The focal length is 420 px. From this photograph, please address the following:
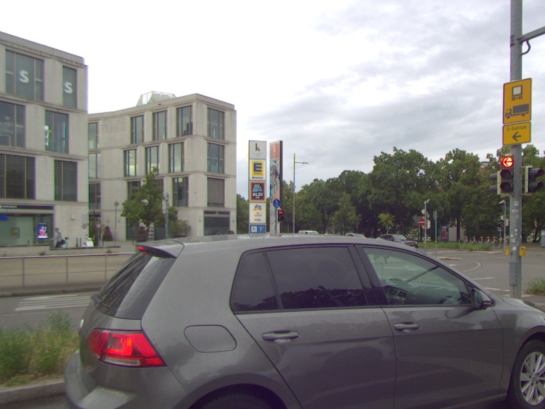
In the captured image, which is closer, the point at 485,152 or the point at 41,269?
the point at 41,269

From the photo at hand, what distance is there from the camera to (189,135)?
4978cm

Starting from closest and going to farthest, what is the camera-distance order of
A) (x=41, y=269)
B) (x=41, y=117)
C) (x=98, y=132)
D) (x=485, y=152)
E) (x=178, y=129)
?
(x=41, y=269) → (x=41, y=117) → (x=178, y=129) → (x=98, y=132) → (x=485, y=152)

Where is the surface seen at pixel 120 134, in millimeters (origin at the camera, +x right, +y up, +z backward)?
(-19398, 8565, -56988)

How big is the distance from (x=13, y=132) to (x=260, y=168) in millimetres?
24882

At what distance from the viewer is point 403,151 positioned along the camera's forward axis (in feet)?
198

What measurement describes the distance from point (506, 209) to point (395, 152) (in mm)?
16835

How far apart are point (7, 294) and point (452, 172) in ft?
227

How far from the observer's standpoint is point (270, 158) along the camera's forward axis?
4062cm

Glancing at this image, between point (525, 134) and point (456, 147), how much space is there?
2666 inches

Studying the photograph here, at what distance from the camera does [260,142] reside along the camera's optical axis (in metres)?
40.0

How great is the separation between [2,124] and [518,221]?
189ft

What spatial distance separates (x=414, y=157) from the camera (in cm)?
5933

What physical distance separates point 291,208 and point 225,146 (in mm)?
11321

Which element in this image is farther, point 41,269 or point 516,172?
point 516,172

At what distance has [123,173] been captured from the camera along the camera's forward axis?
188 feet

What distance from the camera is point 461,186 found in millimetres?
57078

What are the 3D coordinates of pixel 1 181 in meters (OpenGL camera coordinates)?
(-21.10, 1.63, -35.30)

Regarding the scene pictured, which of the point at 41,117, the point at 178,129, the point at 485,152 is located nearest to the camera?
the point at 41,117

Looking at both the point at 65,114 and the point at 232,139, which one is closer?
the point at 65,114

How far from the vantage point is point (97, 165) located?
67719 millimetres

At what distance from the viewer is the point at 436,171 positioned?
59.1 metres

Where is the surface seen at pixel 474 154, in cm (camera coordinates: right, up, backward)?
(2917, 700, -5908)
